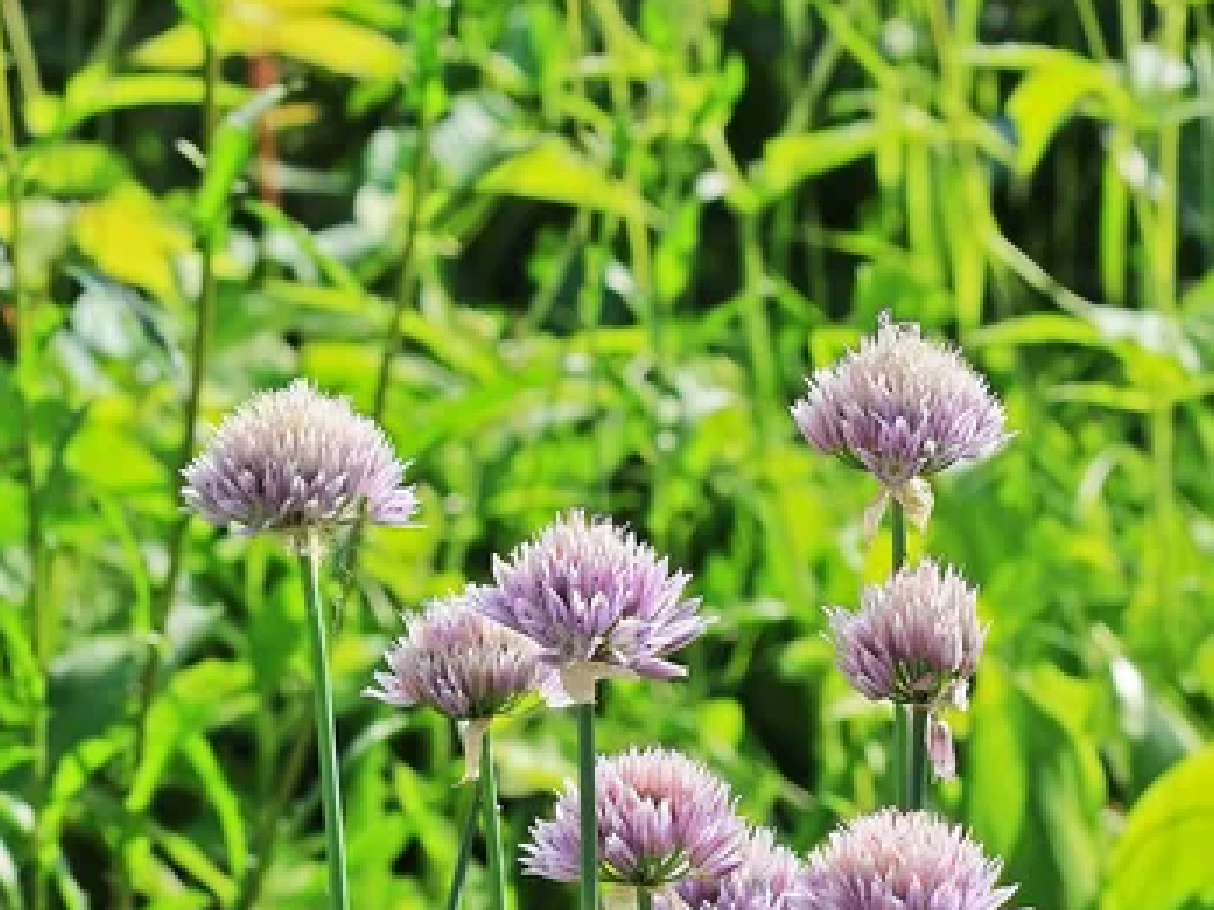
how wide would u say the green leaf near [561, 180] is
0.6 inches.
